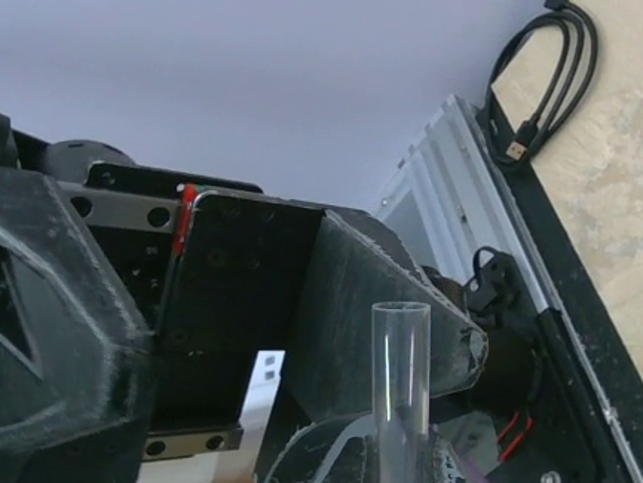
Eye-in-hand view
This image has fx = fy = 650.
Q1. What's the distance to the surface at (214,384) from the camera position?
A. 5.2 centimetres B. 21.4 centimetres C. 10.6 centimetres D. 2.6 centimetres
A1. B. 21.4 centimetres

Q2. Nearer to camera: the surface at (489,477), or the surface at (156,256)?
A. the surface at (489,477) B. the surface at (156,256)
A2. B. the surface at (156,256)

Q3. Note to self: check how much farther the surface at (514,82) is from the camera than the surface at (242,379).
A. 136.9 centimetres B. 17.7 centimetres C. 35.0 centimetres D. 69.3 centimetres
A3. C. 35.0 centimetres

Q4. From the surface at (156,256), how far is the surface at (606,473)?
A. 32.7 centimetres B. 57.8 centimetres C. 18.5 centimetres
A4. A. 32.7 centimetres

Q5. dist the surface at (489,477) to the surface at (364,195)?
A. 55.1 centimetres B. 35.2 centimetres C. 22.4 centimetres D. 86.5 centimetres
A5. B. 35.2 centimetres

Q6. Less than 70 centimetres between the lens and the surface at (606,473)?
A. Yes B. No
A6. A. Yes

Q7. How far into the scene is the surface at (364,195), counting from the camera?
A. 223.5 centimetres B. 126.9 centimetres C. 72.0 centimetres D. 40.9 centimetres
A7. C. 72.0 centimetres

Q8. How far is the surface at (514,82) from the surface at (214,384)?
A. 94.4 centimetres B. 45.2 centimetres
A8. B. 45.2 centimetres

